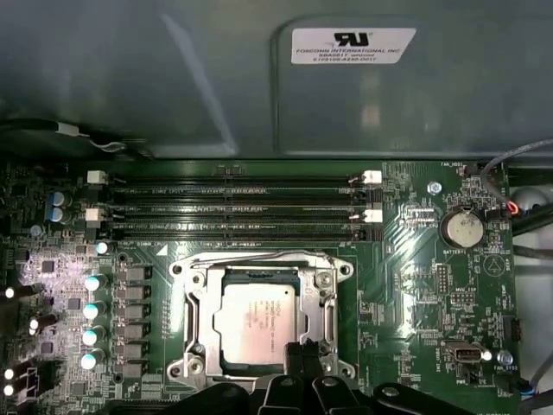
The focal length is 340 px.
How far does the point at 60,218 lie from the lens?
0.188m

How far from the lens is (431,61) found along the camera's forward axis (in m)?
0.096

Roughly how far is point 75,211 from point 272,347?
136mm

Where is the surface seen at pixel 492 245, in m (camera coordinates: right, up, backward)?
(0.124, -0.018, -0.193)

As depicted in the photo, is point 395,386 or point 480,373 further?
point 480,373

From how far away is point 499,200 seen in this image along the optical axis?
0.585 feet

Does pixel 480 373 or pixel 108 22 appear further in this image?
pixel 480 373

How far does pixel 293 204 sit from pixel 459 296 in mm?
106

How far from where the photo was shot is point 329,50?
0.299 ft

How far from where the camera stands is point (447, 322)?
18.9cm

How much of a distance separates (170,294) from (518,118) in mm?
187

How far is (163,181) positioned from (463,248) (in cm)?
17.5

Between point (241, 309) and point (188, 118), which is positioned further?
point (241, 309)

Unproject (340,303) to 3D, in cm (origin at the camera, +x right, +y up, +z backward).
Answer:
(3.6, -5.0, -19.0)

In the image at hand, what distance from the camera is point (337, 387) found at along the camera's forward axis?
0.106 m

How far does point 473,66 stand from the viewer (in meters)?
0.099

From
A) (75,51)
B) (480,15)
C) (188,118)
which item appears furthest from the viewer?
(188,118)

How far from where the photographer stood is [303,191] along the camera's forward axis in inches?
7.63

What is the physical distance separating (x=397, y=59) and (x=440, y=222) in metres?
0.126

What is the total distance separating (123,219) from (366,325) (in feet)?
0.485

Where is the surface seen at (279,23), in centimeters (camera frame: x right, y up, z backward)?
(0.1, 4.5, -8.0)

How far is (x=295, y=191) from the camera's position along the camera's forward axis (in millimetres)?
194

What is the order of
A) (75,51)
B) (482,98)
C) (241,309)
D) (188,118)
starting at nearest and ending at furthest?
(75,51) → (482,98) → (188,118) → (241,309)
